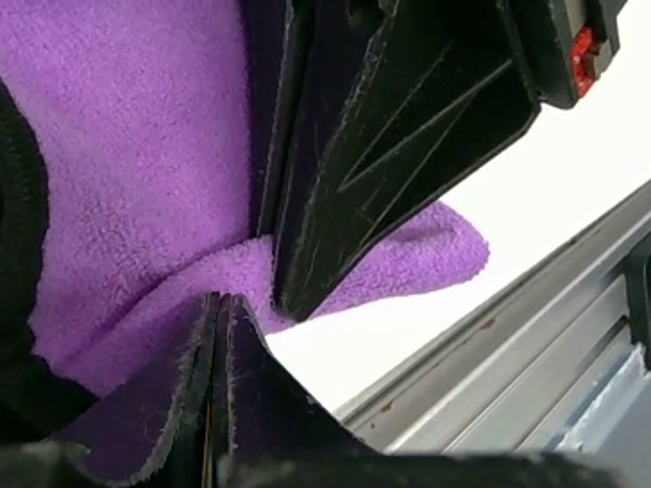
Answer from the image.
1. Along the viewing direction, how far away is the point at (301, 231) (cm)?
15.8 cm
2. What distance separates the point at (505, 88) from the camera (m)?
0.170 m
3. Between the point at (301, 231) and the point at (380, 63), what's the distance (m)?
0.041 m
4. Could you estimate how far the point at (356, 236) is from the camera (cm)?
17.3 cm
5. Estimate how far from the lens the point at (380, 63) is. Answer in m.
0.145 m
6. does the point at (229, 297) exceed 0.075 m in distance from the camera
yes
